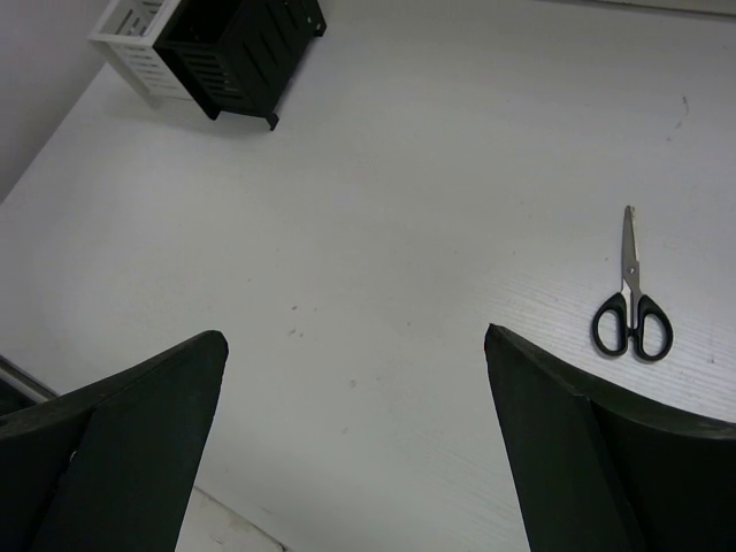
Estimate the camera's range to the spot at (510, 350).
12.4 cm
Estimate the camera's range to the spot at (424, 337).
45.6 cm
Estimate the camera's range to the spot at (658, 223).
44.2 cm
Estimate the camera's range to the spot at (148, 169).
63.1 cm
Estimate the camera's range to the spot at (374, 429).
43.5 cm
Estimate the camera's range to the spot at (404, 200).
51.8 cm
